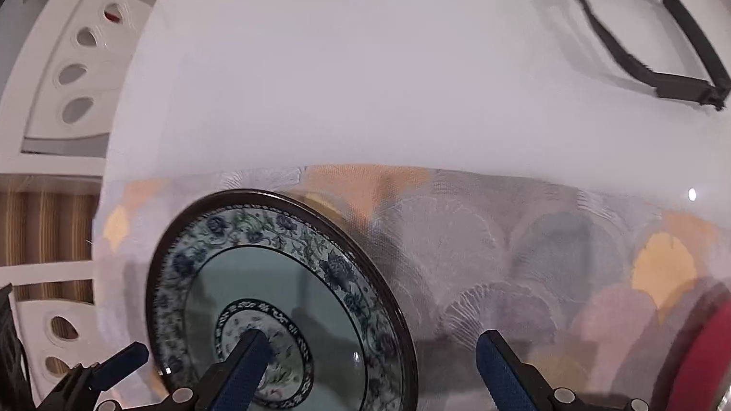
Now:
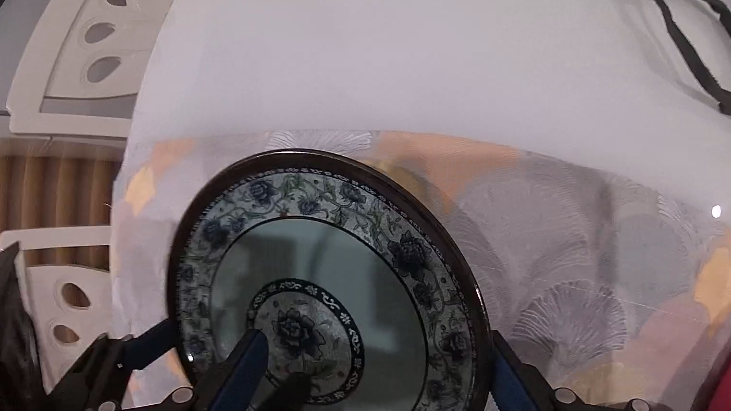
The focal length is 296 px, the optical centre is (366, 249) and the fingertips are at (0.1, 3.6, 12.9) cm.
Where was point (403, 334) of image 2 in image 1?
[341, 340]
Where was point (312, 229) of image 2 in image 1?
[259, 255]
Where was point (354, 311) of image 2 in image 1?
[300, 323]
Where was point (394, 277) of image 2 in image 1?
[328, 290]
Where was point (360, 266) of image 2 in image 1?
[300, 284]
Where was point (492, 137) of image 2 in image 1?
[403, 160]
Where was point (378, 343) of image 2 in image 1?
[322, 349]
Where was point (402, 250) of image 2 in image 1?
[330, 266]
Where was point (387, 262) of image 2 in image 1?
[320, 278]
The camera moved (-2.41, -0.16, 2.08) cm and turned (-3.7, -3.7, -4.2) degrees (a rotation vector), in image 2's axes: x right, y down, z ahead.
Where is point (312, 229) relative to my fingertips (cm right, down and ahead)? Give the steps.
Same point in image 1: (259, 255)
Lens distortion: too large to triangulate
Depth: about 12.3 cm
Right of the camera = (x - centre x) * depth / focal length = (312 - 366) * 12.3 / 296 = -2.2 cm
Down from the camera = (y - centre y) * depth / focal length = (229 - 249) * 12.3 / 296 = -0.8 cm
From the fingertips = (right, down, depth) - fingertips = (-2.2, -0.8, 12.3) - (0.1, 3.6, 12.9) = (-2.3, -4.4, -0.6) cm
Would closing now pinch that exact spot? no
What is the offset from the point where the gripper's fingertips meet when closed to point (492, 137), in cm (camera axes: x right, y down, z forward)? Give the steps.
Same point in image 1: (403, 160)
Lens distortion: too large to triangulate
Depth: about 11.2 cm
Right of the camera: about 5.4 cm
Down from the camera: about -4.8 cm
From the fingertips = (right, down, depth) - fingertips = (5.4, -4.8, 11.2) - (0.1, 3.6, 12.9) = (5.3, -8.4, -1.7) cm
Would closing now pinch that exact spot? no
